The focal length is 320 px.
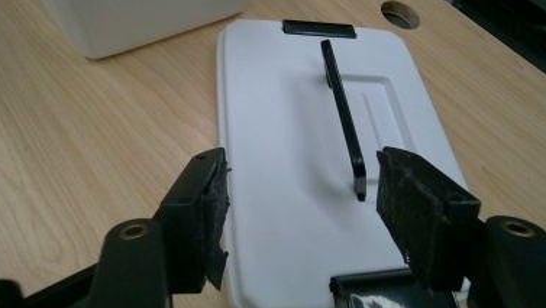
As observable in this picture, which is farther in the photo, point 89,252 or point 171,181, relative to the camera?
point 171,181

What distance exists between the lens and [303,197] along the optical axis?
0.202 m

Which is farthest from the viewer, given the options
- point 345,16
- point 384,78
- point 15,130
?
point 345,16

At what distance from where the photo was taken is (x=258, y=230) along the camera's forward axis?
18.6cm

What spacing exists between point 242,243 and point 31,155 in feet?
0.505

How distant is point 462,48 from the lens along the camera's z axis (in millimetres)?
354

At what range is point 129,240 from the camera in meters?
0.064

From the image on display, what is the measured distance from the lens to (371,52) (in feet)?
0.935

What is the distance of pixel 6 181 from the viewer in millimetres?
198

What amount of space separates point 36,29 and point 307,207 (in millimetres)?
262

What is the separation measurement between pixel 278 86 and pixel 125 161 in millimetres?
124

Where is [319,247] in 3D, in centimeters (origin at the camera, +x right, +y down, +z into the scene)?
(2.8, 5.6, 18.8)

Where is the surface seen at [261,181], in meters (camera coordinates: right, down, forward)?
(-0.007, 0.018, 0.202)

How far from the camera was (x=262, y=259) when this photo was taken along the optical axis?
0.179m

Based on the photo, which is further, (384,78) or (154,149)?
(384,78)

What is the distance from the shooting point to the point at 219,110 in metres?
0.234

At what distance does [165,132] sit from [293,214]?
11.5cm

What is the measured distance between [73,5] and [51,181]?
0.378ft

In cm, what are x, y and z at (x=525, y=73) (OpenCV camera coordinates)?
(29.1, -9.4, 35.6)

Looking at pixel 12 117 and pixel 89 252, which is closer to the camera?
pixel 89 252

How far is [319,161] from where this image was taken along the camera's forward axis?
0.219 meters

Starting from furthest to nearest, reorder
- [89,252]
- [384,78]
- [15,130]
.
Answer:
1. [384,78]
2. [15,130]
3. [89,252]

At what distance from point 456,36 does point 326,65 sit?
218 mm
